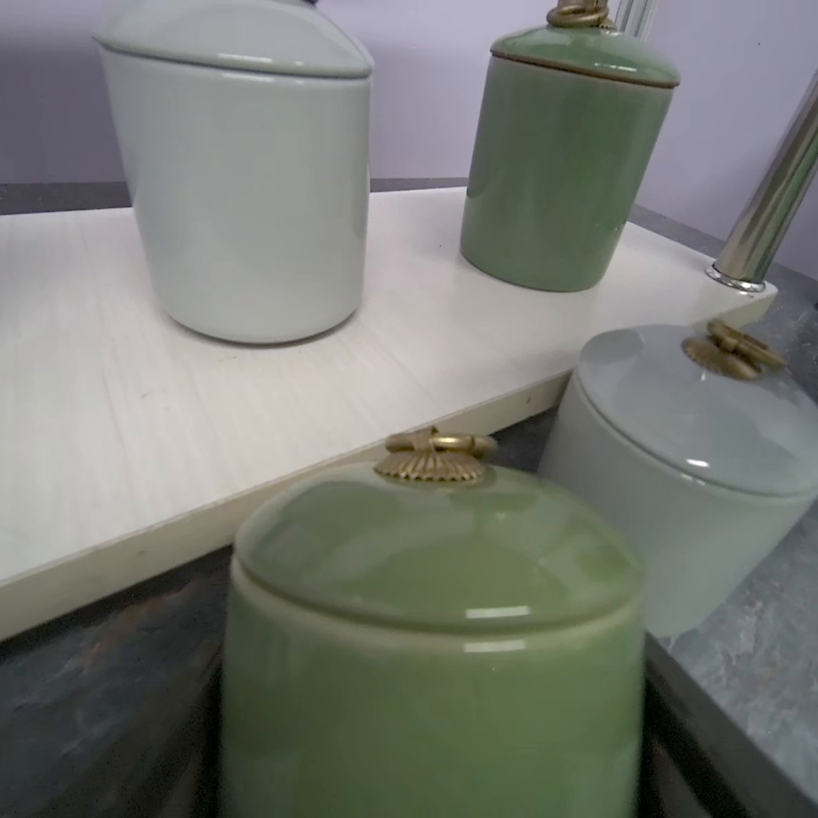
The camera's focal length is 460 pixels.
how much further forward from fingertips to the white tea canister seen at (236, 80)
~0.065 m
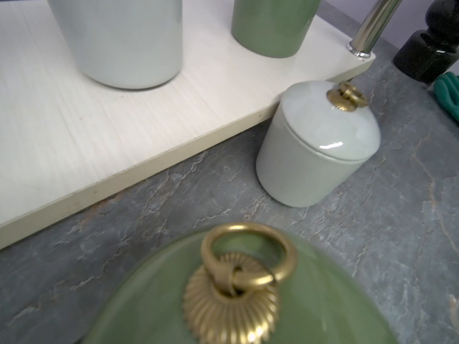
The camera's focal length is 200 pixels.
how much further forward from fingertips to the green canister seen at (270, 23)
~0.151 m
